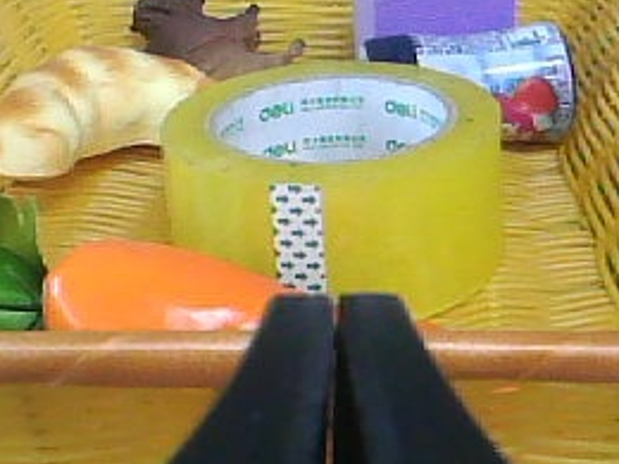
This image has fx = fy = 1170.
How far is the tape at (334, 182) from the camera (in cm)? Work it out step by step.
Actual span ≈ 10.2 cm
Edges: (168, 171), (501, 199)
Span in pixels = √((501 - 168)² + (199 - 171)²) = 334 px
Distance = focal length × actual span / span in pixels = 1170 × 10.2 / 334 = 35.7 cm
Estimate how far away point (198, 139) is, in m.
0.361
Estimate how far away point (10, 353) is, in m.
0.207
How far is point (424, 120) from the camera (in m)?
0.399
